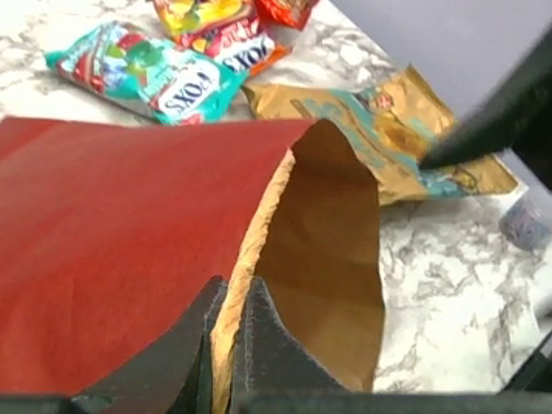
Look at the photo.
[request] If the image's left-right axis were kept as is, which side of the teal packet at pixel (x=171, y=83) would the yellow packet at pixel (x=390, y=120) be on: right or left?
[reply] right
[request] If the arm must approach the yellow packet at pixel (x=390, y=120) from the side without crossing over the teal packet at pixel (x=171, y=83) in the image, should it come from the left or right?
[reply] right
